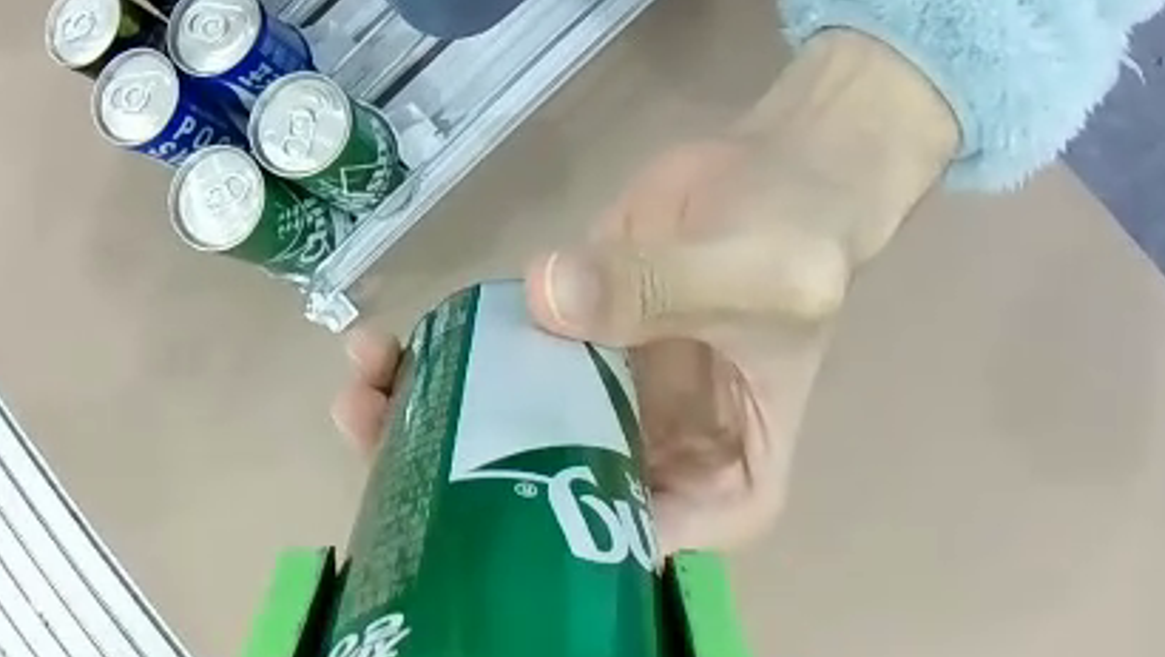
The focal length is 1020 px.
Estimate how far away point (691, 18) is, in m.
0.574
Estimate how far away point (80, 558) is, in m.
0.788
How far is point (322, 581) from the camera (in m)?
0.137
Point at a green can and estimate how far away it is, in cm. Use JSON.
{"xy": [325, 140], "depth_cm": 47.3}
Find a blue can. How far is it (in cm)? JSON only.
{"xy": [225, 38], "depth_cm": 48.6}
